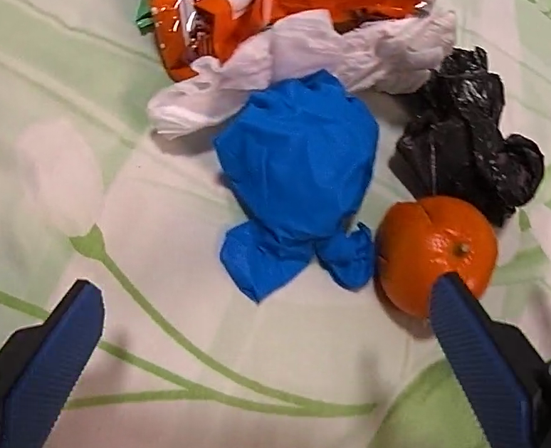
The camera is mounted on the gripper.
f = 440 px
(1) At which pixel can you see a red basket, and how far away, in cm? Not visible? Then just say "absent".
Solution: absent
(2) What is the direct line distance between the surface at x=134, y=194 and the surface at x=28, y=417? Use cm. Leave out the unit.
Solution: 11.1
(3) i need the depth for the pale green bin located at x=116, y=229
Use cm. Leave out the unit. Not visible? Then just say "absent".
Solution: absent
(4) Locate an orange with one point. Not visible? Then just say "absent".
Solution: x=437, y=256
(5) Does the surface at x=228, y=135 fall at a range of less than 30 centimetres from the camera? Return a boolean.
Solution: True
